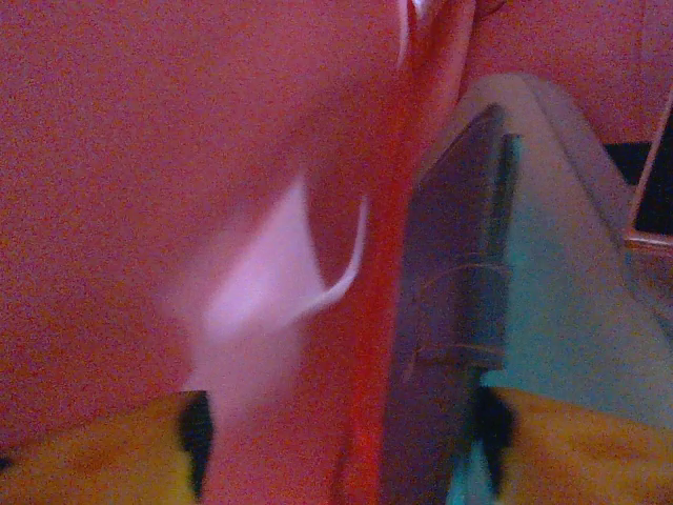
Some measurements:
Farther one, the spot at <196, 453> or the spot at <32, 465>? The spot at <196, 453>.
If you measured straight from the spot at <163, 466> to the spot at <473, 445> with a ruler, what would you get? Roughly 0.061 m.
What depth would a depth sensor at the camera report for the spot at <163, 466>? Roughly 0.072 m.
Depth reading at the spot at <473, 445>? Roughly 0.086 m.
